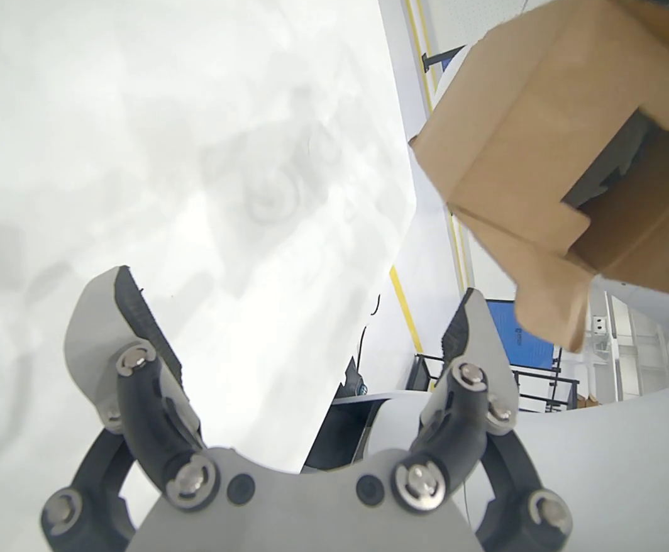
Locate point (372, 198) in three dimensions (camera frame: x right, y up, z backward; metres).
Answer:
(0.064, 0.132, -0.521)

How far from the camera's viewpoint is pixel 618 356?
4019 millimetres

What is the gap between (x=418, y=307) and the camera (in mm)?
2600

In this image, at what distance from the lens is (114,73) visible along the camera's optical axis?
6.81 inches

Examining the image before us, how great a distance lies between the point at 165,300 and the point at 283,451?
0.777ft

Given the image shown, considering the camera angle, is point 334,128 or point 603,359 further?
point 603,359

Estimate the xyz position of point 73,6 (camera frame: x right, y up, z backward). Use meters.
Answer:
(-0.153, 0.160, -0.149)

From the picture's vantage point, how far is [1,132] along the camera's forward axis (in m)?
0.13

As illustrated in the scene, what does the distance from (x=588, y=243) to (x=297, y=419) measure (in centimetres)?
33.4

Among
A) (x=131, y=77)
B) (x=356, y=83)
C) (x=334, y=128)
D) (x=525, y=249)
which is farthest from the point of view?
(x=356, y=83)

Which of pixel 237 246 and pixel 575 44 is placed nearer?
pixel 575 44

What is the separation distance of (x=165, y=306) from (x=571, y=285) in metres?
0.24

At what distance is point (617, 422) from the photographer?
36.9cm

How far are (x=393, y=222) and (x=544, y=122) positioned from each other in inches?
20.15

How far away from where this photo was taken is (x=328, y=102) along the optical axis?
38.8cm

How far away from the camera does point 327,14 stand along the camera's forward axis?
375 mm

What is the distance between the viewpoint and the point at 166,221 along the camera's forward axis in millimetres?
210

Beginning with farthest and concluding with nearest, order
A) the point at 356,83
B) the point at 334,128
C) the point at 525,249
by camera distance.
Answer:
the point at 356,83, the point at 334,128, the point at 525,249

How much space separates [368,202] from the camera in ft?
1.67

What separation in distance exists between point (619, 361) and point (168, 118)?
5.62 metres

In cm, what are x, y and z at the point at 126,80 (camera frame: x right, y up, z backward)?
(-13.6, 12.9, -18.0)

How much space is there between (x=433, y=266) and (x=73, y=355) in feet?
9.98

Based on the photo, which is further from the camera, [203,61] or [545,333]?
[203,61]
